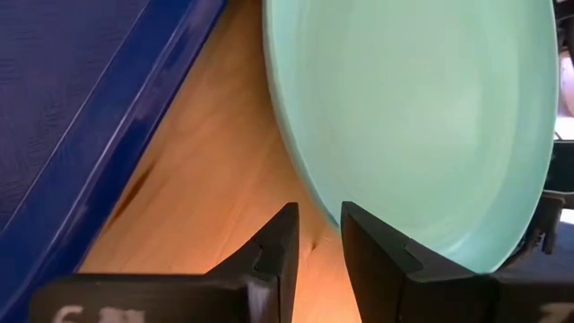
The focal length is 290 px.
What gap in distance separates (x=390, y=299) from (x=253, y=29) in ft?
0.419

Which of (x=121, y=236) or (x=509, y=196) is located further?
(x=509, y=196)

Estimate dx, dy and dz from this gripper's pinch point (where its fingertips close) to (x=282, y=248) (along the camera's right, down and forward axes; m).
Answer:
(-0.012, 0.001, -0.041)

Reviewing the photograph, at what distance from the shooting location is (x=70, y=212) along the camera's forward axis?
0.094m

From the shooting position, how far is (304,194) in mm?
160

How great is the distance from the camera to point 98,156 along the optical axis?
0.321 feet

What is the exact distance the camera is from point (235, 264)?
0.200 feet

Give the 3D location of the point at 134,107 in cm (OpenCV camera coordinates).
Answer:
(-5.5, -2.0, 10.1)

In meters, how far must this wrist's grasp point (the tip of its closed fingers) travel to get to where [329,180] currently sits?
0.041

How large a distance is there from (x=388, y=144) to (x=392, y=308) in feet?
0.420

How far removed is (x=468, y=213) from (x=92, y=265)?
221mm

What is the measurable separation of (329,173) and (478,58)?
162mm

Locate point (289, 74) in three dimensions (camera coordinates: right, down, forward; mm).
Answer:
(0, -40, 131)

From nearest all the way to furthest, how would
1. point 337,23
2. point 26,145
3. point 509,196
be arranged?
point 26,145
point 337,23
point 509,196

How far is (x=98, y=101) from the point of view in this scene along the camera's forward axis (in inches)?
4.00

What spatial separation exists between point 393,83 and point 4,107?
178 mm

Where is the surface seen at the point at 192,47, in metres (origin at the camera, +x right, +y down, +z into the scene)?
(-0.037, -0.044, 0.109)

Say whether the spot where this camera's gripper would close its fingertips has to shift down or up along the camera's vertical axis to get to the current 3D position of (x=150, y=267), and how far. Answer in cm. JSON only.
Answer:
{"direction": "down", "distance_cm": 2.4}

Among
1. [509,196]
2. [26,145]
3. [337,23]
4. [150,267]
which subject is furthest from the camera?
[509,196]

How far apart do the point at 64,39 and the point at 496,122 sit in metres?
0.268

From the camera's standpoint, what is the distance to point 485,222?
0.200 metres

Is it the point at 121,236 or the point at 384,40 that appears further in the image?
the point at 384,40

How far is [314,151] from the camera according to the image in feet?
0.472

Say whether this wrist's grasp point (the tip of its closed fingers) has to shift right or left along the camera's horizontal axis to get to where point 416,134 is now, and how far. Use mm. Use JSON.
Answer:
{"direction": "right", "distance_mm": 72}

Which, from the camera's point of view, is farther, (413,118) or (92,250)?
(413,118)

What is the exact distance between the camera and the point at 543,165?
0.208 meters

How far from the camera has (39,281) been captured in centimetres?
8.8
